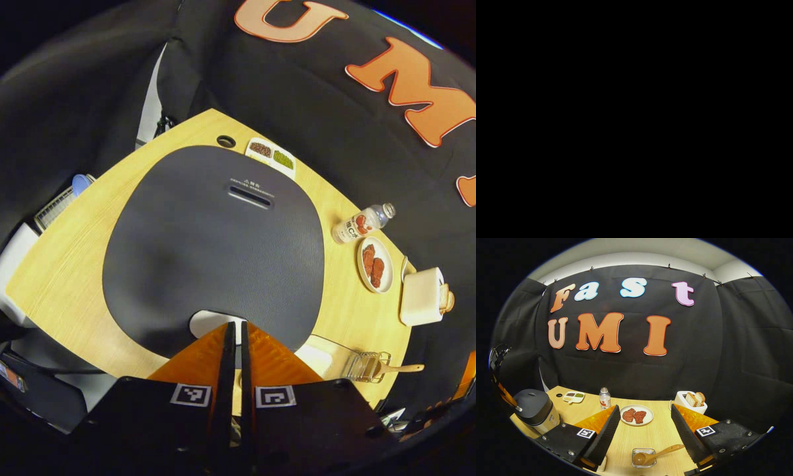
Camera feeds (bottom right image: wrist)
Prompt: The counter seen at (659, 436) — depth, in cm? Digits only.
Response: 35.1

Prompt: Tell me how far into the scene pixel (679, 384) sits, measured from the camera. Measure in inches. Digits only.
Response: 29.0

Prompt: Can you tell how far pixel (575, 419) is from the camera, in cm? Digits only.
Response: 43.0

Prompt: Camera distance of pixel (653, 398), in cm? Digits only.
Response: 76.7

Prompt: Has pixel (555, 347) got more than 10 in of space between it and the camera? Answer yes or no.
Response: yes

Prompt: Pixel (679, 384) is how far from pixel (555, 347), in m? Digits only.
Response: 1.087

